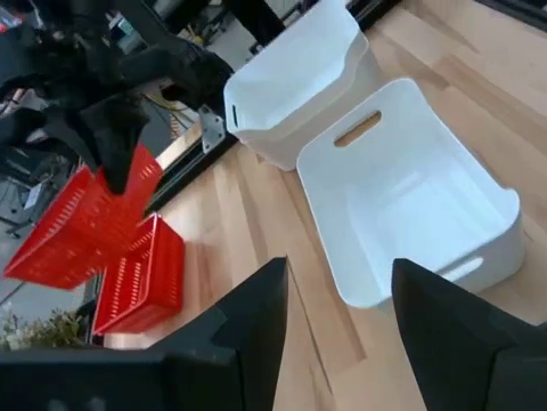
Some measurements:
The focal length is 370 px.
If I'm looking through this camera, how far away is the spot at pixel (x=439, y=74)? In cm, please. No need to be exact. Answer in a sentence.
The spot at pixel (x=439, y=74) sits 43cm from the camera.
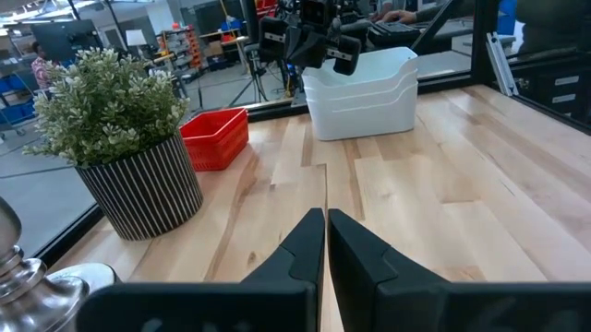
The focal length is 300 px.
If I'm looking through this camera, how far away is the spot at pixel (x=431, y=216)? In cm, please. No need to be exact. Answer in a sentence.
The spot at pixel (x=431, y=216) sits 31cm from the camera.
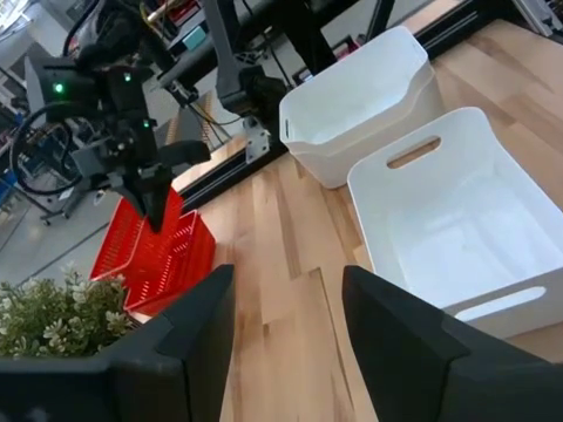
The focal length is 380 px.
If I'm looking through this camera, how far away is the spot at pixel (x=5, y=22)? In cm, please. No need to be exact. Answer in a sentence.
The spot at pixel (x=5, y=22) sits 406cm from the camera.
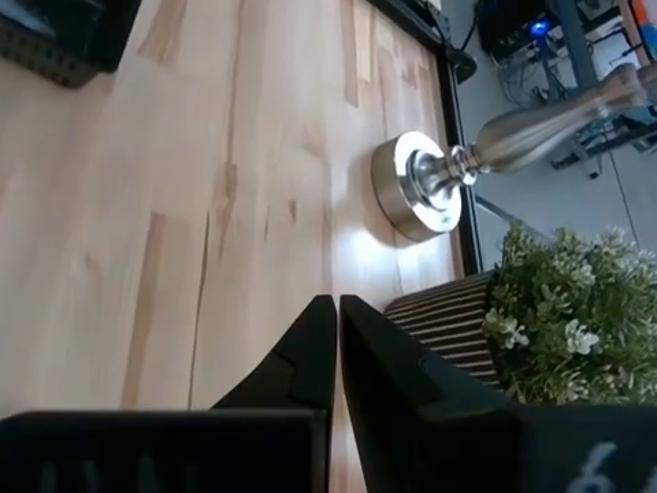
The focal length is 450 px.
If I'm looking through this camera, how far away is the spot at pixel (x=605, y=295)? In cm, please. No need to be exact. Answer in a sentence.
The spot at pixel (x=605, y=295) sits 31cm from the camera.
